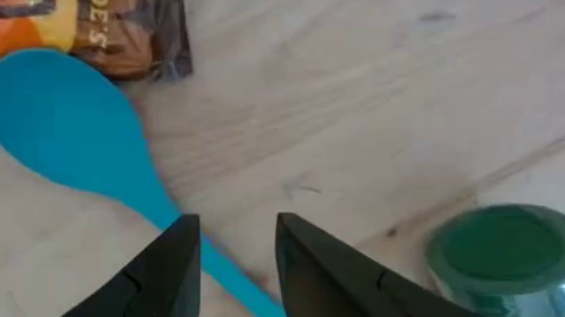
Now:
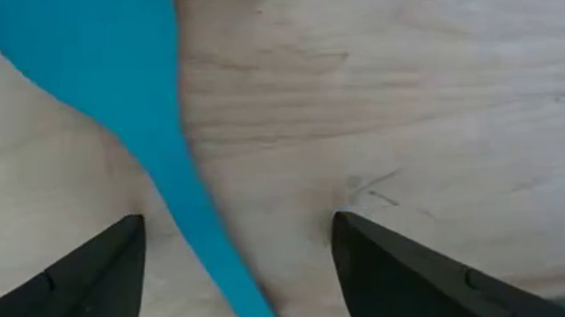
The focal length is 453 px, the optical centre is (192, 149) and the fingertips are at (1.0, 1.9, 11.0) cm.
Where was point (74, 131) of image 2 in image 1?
[90, 208]
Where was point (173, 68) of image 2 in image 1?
[144, 147]
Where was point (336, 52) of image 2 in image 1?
[245, 106]
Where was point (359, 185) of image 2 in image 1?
[290, 185]
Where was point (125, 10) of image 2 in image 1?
[105, 122]
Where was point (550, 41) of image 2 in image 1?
[376, 60]
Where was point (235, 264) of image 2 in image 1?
[227, 264]
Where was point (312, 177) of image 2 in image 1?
[258, 188]
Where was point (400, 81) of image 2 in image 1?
[292, 111]
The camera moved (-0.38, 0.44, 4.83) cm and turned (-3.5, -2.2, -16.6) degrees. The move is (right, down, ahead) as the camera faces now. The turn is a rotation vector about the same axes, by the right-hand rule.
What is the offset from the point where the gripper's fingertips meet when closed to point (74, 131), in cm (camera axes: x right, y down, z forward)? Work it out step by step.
In image 1: (90, 208)
Lens distortion: small
With the camera's turn undone = (90, 208) rotated by (3.5, 2.2, 16.6) degrees = (100, 151)
Disparity in x = 100 − 74 = 26 px
Pixels from centre = 100 − 192 = -92 px
Depth = (focal length × move right − pixels from centre × move ahead) ÷ disparity = (453 × (-0.38) − (-92) × 4.83) ÷ 26 = (-172.14 − (-444.36)) ÷ 26 = 272.22 ÷ 26 = 10.5 cm
Right of the camera = (x − centre x) × depth ÷ focal length = (74 − 192) × 10.5 ÷ 453 = -2.7 cm
Down from the camera = (y − centre y) × depth ÷ focal length = (131 − 149) × 10.5 ÷ 453 = -0.4 cm
Offset = (right, down, depth) − fingertips = (-2.7, -0.4, 10.5) − (1.0, 1.9, 11.0) = (-3.7, -2.3, -0.5) cm
Is that point where the fingertips would close? no
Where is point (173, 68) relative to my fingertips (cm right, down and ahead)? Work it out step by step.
In image 1: (144, 147)
Lens distortion: small
With the camera's turn undone = (144, 147) rotated by (3.5, 2.2, 16.6) degrees = (168, 109)
Disparity in y = 109 − 68 = 41 px
Pixels from centre = 109 − 149 = -40 px
Depth = (focal length × move down − pixels from centre × move ahead) ÷ disparity = (453 × 0.44 − (-40) × 4.83) ÷ 41 = (199.32 − (-193.2)) ÷ 41 = 392.52 ÷ 41 = 9.6 cm
Right of the camera = (x − centre x) × depth ÷ focal length = (173 − 192) × 9.6 ÷ 453 = -0.4 cm
Down from the camera = (y − centre y) × depth ÷ focal length = (68 − 149) × 9.6 ÷ 453 = -1.7 cm
Offset = (right, down, depth) − fingertips = (-0.4, -1.7, 9.6) − (1.0, 1.9, 11.0) = (-1.4, -3.6, -1.4) cm
Is that point where the fingertips would close? no
